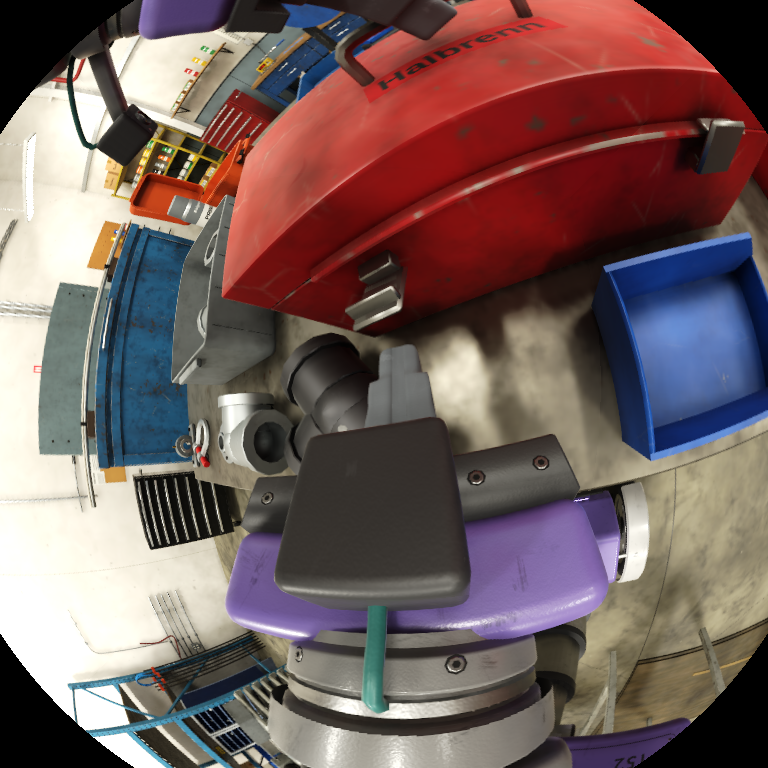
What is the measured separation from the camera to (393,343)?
28.1cm

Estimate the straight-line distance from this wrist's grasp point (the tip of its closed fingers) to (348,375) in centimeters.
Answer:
8.3

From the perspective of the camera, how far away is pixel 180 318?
46.9 centimetres

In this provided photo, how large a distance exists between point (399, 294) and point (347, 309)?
3.0cm

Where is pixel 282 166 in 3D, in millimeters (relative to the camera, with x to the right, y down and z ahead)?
(-65, -139, 129)

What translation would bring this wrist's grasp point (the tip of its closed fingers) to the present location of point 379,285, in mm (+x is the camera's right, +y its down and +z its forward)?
(-13, -48, -2)

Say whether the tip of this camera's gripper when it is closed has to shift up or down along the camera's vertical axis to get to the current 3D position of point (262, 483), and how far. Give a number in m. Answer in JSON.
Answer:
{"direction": "down", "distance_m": 0.042}

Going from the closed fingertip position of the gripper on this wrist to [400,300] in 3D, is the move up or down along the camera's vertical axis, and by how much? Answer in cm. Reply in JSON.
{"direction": "up", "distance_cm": 3.2}

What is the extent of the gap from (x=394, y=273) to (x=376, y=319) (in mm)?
37

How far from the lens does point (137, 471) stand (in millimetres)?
2347

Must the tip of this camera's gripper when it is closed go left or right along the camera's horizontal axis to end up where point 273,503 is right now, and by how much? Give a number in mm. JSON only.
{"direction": "left", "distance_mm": 44}

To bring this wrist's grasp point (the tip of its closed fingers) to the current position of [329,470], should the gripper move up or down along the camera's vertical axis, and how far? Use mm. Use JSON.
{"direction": "down", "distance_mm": 26}

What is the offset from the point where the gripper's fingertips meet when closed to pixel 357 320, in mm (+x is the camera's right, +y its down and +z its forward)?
(-25, -25, -11)

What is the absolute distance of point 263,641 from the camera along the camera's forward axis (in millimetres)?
2338

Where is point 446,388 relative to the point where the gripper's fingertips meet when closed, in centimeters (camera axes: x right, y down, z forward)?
(4.6, 1.4, 8.8)

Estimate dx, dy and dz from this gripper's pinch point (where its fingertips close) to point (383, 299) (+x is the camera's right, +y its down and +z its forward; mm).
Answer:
(-11, -33, -23)

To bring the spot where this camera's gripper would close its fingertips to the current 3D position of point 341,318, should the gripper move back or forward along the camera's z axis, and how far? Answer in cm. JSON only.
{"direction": "forward", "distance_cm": 7.2}

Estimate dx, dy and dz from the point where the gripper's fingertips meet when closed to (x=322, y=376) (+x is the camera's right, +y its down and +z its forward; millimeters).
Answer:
(-63, 3, 71)

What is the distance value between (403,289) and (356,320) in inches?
1.21

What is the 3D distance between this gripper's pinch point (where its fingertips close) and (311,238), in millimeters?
87
